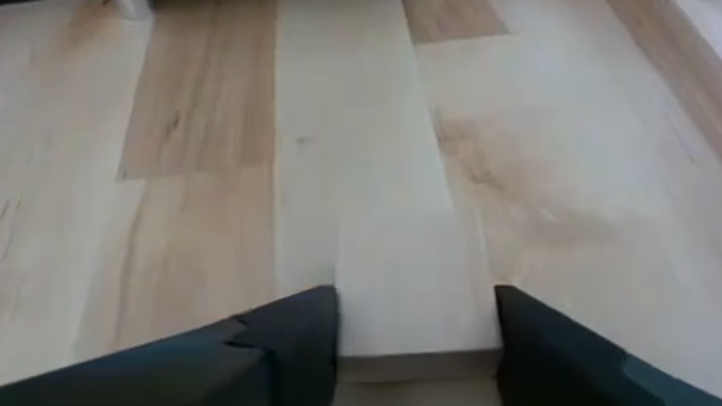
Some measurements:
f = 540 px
What's the depth of the plain wood block at x=418, y=298 in this frame? -> The depth is 3.9 inches.
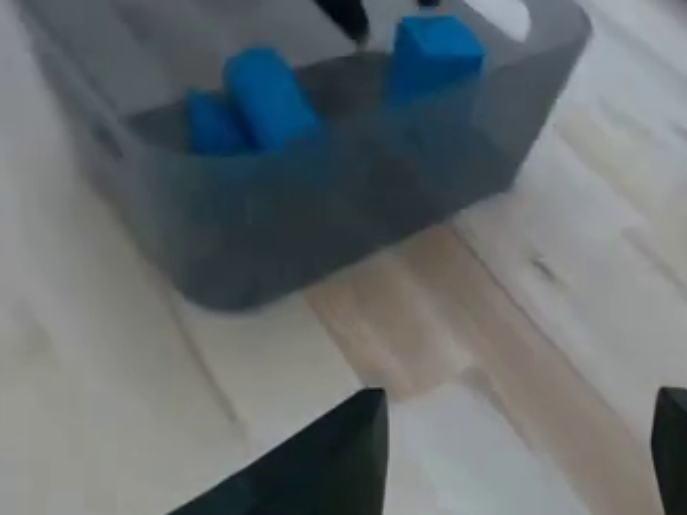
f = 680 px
What's the depth of the bin at x=329, y=206 in this frame? -> The depth is 10.1 inches.
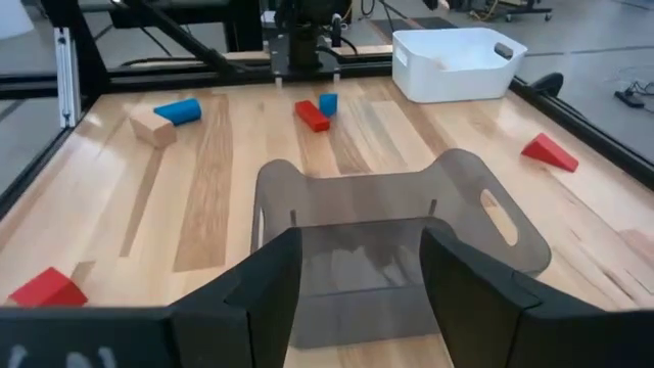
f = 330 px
What's the depth of the tray at x=388, y=230 in this frame? -> The depth is 13.3 inches.
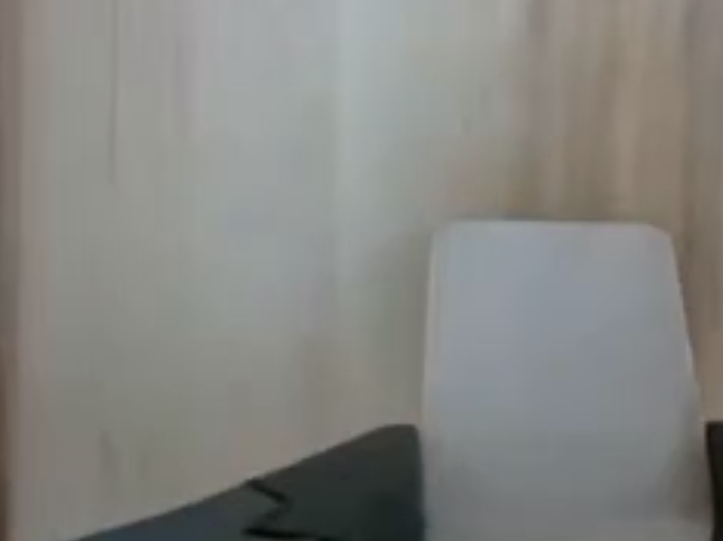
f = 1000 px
What's the depth of the point at x=392, y=404 in this frame? -> The depth is 4.9 inches.
